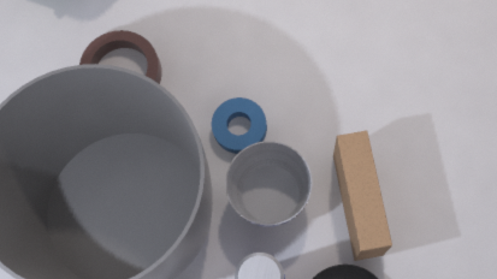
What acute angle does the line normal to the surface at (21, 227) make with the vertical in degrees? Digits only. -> 84
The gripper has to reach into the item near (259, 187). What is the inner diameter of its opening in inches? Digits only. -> 4.0
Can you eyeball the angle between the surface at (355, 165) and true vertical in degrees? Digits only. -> 90
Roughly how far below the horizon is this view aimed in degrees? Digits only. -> 72
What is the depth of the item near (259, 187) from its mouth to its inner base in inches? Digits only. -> 2.3
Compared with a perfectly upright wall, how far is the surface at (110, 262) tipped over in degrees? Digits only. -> 90
